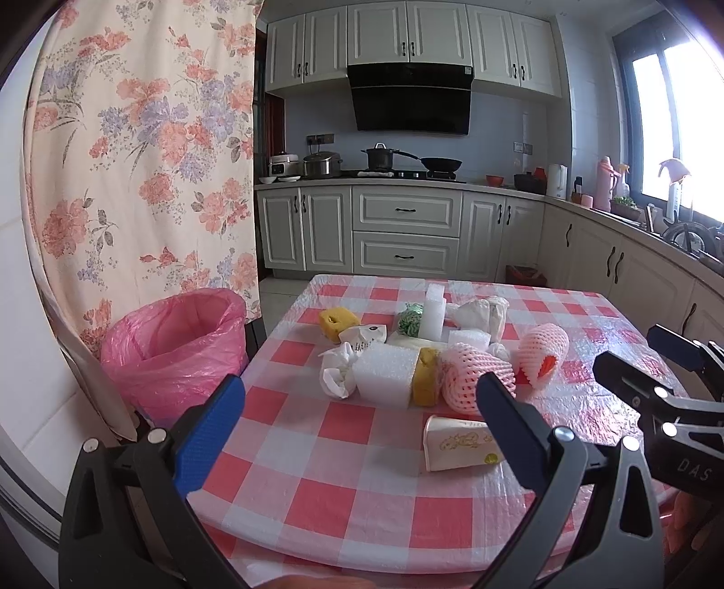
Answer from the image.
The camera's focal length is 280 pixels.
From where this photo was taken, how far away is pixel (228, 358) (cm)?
34.0 cm

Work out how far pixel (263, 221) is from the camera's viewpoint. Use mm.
2045 mm

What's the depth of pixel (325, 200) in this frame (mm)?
1871 mm

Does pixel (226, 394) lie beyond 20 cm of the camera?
Nope

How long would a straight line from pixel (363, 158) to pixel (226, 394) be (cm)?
237.5 cm

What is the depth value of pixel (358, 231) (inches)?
75.4 in

